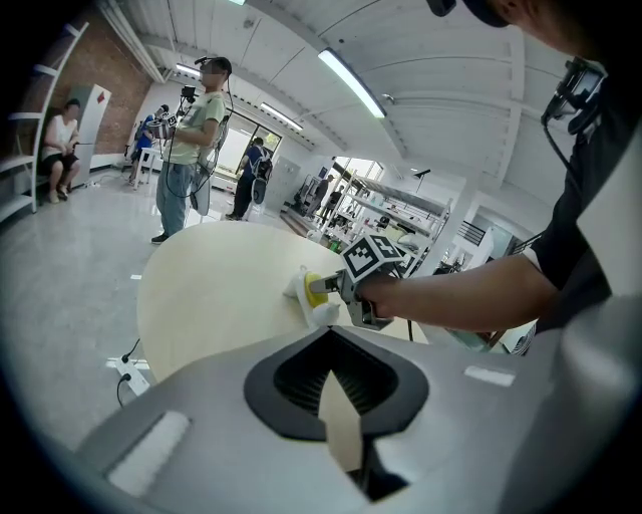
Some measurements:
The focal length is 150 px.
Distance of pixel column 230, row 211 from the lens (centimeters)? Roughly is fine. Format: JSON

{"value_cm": 312}

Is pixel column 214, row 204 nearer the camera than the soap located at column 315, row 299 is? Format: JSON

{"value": false}

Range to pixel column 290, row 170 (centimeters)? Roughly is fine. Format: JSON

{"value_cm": 484}

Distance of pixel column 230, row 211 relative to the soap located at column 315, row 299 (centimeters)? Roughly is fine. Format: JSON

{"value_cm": 368}

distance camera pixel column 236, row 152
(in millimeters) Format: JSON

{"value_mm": 4208}

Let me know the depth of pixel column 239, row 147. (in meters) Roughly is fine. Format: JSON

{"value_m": 4.17}

